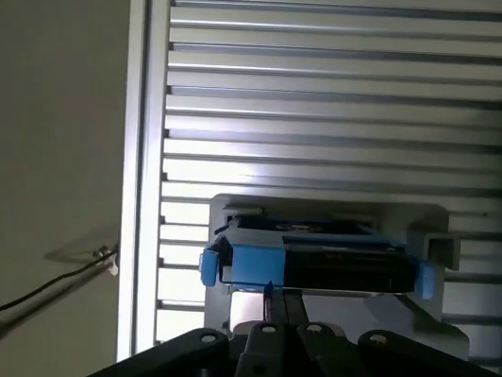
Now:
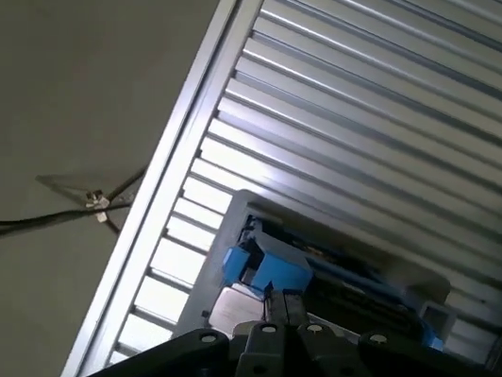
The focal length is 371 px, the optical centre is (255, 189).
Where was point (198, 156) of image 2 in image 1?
[164, 179]
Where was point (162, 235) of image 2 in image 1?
[159, 266]
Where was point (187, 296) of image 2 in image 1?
[203, 313]
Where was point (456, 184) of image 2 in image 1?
[417, 114]
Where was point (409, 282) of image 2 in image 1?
[406, 224]
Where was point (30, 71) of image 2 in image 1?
out of view
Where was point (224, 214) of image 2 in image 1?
[208, 225]
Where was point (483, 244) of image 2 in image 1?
[465, 160]
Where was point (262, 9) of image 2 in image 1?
[172, 20]
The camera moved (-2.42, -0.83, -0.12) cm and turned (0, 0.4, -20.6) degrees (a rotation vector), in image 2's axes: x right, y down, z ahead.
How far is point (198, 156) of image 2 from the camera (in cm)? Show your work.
Match in image 1: (164, 179)
Lens distortion: small
Without the rotation = (164, 179) rotated by (0, -0.4, 20.6) degrees = (171, 147)
Parallax in x = 171 − 198 = -27 px
Pixels from centre = 171 − 255 = -84 px
Depth = (focal length × move right − pixels from centre × move ahead) / parallax = (371 × (-2.42) − (-84) × (-0.12)) / (-27) = (-897.82 − 10.08) / (-27) = -907.9 / (-27) = 33.6 cm
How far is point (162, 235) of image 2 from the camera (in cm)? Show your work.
Match in image 1: (159, 266)
Lens distortion: small
Without the rotation = (159, 266) rotated by (0, -0.4, 20.6) degrees = (135, 227)
Parallax in x = 135 − 162 = -27 px
Pixels from centre = 135 − 255 = -120 px
Depth = (focal length × move right − pixels from centre × move ahead) / parallax = (371 × (-2.42) − (-120) × (-0.12)) / (-27) = (-897.82 − 14.4) / (-27) = -912.22 / (-27) = 33.8 cm
